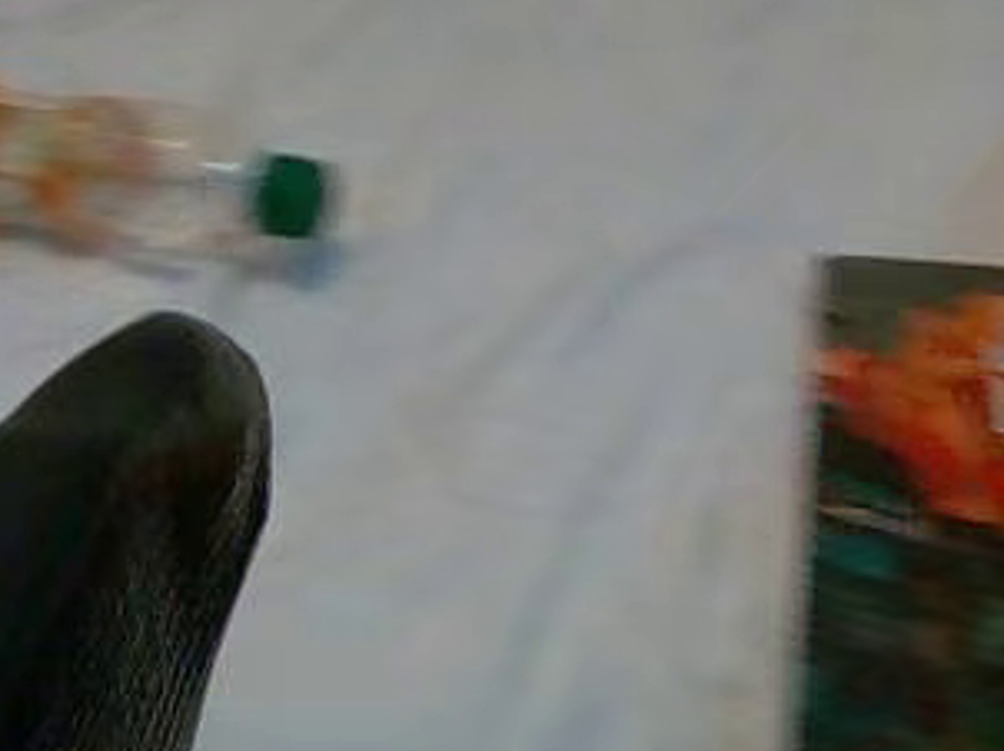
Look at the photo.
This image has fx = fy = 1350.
> Would pulling the bottle near (121, 177) to the right bring it closer to the centre of the photo?
yes
> When grasped by the same hand, would the green cap near (290, 187) stick out less far from the fingers than the bottle near (121, 177)?
yes
> If the robot kept only the right half of the image, would the green cap near (290, 187) still be visible?
no
> If this photo were rotated 90 degrees counterclockwise, would the bottle near (121, 177) be below or above the green cap near (290, 187)?
below
> Would placing the green cap near (290, 187) require less free space than placing the bottle near (121, 177)?
yes
